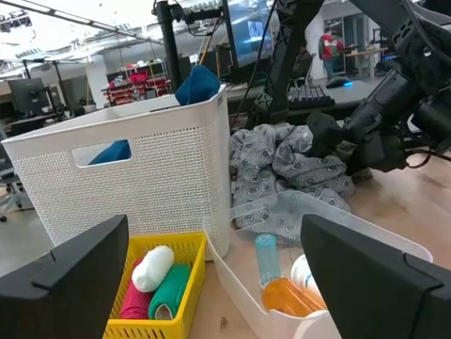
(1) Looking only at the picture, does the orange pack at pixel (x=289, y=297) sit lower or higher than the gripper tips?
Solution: In the picture, the orange pack at pixel (x=289, y=297) appears lower than the gripper tips.
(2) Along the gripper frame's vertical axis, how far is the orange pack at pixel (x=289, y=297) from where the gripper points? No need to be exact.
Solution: It's 6 in down.
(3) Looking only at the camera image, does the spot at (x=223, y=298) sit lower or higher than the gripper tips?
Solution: The spot at (x=223, y=298) is lower in the camera image.
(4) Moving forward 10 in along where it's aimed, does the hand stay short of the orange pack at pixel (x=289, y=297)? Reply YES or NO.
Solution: NO
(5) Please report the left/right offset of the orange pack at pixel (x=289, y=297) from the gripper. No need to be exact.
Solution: My estimate is 3 in right.
